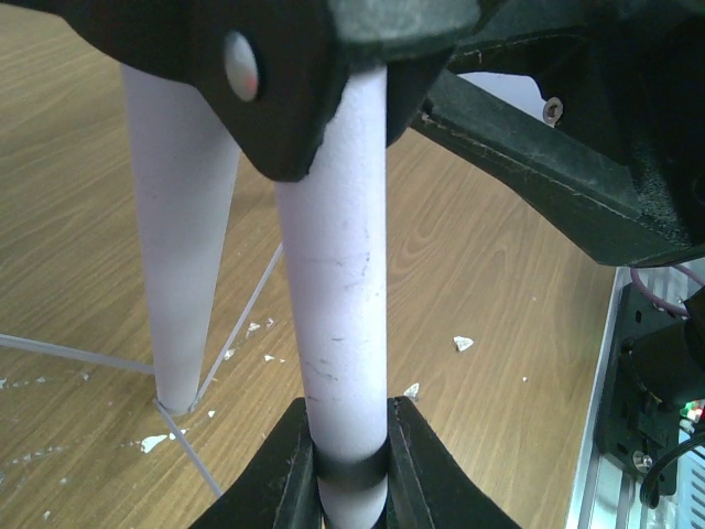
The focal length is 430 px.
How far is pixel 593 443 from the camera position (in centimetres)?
34.4

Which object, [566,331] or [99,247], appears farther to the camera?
[566,331]

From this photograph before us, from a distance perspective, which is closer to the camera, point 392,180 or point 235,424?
point 235,424

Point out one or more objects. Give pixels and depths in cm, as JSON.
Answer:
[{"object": "pale pole", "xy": [342, 276], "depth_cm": 5.7}]

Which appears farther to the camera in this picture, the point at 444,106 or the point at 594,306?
the point at 594,306

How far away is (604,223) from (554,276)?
36.8cm

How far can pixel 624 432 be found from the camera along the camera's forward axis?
34.8cm

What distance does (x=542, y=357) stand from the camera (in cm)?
37.0

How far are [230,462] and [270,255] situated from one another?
146mm

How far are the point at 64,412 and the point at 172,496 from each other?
7.5 cm

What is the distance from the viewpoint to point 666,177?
0.317 feet

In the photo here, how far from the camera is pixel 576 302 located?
41.8 cm

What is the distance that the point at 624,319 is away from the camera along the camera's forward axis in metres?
0.420

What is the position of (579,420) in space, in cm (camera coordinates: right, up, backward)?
(18.7, -12.4, -35.0)

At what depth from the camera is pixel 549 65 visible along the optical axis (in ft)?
0.350

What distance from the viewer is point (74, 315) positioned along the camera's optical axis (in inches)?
10.26

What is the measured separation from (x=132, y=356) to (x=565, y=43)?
26.5 centimetres

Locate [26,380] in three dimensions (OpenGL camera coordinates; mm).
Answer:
(-179, -62, -236)
